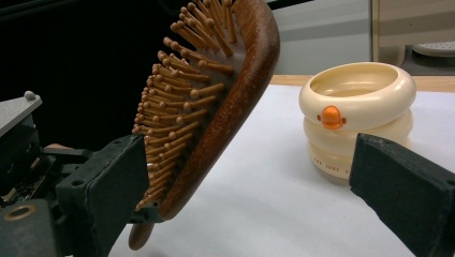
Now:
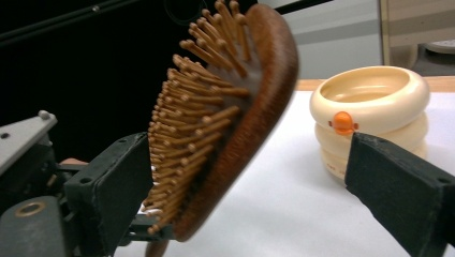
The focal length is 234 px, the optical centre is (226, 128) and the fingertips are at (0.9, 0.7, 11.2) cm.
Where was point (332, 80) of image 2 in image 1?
[322, 75]
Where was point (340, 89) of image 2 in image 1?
[330, 84]
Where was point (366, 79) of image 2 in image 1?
[355, 75]
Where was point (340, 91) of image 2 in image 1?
[330, 86]
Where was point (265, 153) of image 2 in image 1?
[253, 146]
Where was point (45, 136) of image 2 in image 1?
[29, 117]
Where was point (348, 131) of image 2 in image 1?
[336, 125]
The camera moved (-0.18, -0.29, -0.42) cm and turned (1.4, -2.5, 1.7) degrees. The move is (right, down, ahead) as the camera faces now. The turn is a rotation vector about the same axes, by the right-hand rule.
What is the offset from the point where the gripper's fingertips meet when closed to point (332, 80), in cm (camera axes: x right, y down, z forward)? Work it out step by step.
Same point in image 1: (322, 75)
Lens distortion: small
With the camera's turn undone = (322, 75) rotated by (-1.4, 2.5, -1.7) degrees = (332, 77)
Disparity in y = 77 - 80 = -3 px, too small to triangulate
Estimated depth ≈ 26.2 cm
Right of the camera = (x - centre x) · depth / focal length = (332 - 226) · 26.2 / 234 = 11.9 cm
Down from the camera = (y - centre y) · depth / focal length = (80 - 128) · 26.2 / 234 = -5.4 cm
From the fingertips = (right, down, depth) - fingertips = (11.9, -5.4, 26.2) - (0.9, 0.7, 11.2) = (11.0, -6.1, 15.0) cm
Would the fingertips close on that exact spot? no
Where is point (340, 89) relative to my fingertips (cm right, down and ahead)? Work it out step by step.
Same point in image 1: (330, 84)
Lens distortion: small
With the camera's turn undone = (330, 84) rotated by (-1.4, 2.5, -1.7) degrees = (341, 86)
Disparity in y = 86 - 89 = -3 px, too small to triangulate
Estimated depth ≈ 26.2 cm
Right of the camera = (x - centre x) · depth / focal length = (340 - 226) · 26.2 / 234 = 12.8 cm
Down from the camera = (y - centre y) · depth / focal length = (89 - 128) · 26.2 / 234 = -4.4 cm
From the fingertips = (right, down, depth) - fingertips = (12.8, -4.4, 26.2) - (0.9, 0.7, 11.2) = (11.9, -5.1, 15.0) cm
Would the fingertips close on that exact spot? no
